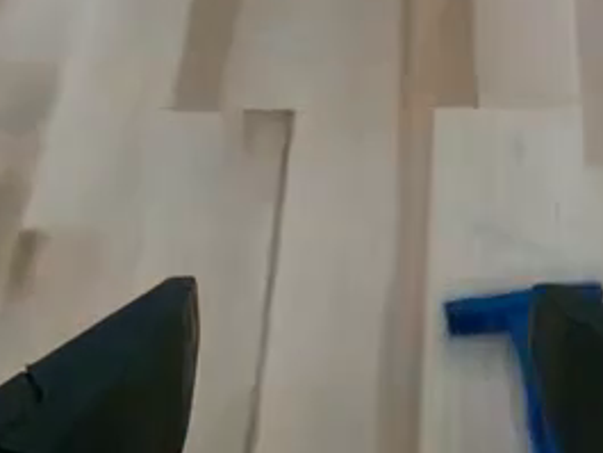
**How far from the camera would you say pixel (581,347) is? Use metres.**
Its depth is about 0.091 metres.

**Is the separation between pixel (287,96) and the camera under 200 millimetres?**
no

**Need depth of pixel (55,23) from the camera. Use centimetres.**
I'd estimate 27.6 centimetres.

